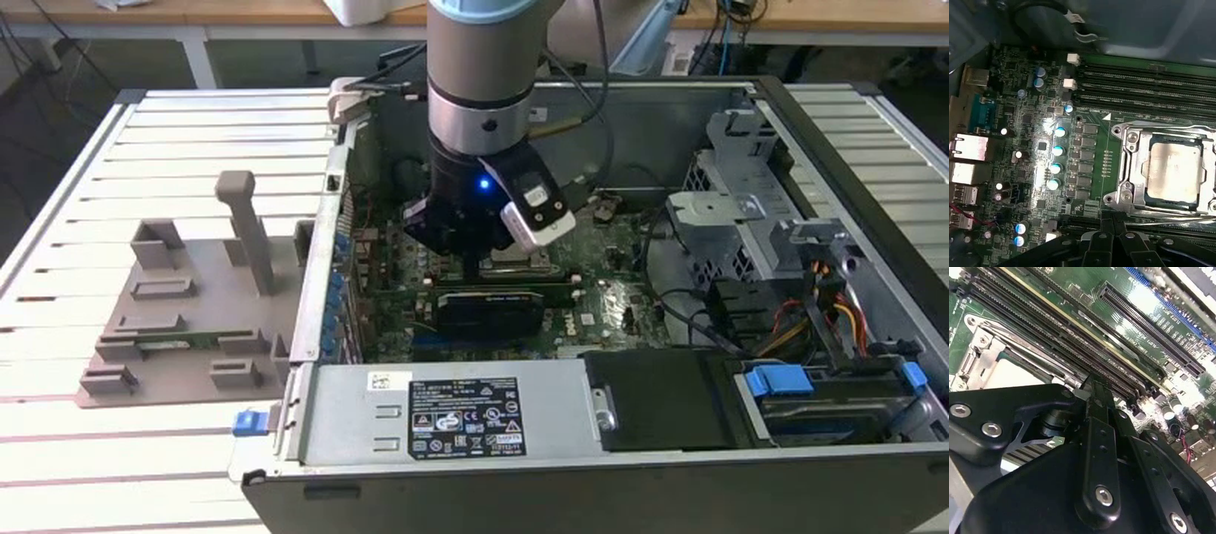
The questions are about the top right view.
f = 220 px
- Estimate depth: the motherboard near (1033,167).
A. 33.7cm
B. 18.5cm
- B. 18.5cm
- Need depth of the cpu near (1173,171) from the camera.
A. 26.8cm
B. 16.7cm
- B. 16.7cm
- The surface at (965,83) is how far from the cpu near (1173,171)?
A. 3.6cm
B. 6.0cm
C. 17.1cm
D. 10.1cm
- C. 17.1cm
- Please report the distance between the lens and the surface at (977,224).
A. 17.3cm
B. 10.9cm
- A. 17.3cm
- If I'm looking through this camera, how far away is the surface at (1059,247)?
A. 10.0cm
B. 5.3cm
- A. 10.0cm
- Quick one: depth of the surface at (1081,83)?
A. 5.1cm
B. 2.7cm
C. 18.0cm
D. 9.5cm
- C. 18.0cm
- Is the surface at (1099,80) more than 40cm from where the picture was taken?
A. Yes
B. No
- B. No
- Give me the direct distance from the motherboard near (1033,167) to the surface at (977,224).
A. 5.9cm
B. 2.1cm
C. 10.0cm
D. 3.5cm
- A. 5.9cm
